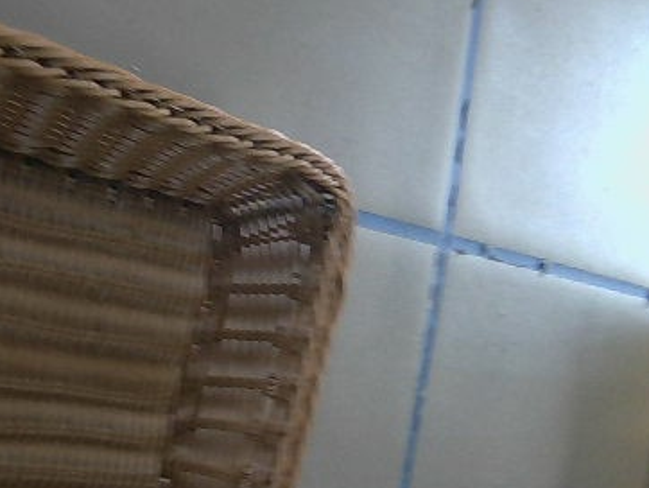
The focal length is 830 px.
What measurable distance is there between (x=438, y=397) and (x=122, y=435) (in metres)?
0.21

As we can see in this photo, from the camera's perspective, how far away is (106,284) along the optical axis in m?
0.37

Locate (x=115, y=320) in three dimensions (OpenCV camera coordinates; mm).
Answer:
(-94, 34, 370)

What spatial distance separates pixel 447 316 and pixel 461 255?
39 millimetres

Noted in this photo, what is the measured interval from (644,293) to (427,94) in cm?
26.4

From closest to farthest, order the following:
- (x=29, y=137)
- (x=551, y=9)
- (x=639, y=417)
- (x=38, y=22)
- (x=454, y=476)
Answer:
(x=29, y=137)
(x=38, y=22)
(x=454, y=476)
(x=551, y=9)
(x=639, y=417)

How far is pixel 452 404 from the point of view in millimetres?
522

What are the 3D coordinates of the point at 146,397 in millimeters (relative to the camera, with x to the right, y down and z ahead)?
(-82, 71, 381)

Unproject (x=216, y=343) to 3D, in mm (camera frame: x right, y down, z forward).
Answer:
(-52, 48, 400)

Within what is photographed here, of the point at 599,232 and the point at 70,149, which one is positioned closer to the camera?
the point at 70,149

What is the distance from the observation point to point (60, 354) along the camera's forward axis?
35.2 centimetres

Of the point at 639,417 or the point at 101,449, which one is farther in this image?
the point at 639,417

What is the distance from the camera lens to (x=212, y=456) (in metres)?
0.39

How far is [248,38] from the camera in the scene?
42.7 centimetres

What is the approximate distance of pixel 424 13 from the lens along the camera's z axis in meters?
0.51

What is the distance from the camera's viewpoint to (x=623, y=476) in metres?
0.64

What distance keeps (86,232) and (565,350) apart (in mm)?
364

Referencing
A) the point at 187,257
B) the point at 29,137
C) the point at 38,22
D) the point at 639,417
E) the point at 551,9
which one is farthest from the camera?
the point at 639,417

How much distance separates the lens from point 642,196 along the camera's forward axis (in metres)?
0.66

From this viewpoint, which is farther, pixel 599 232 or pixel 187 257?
pixel 599 232

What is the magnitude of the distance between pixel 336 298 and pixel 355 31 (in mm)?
167

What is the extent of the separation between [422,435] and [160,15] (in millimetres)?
284

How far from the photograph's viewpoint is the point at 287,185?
1.241 ft
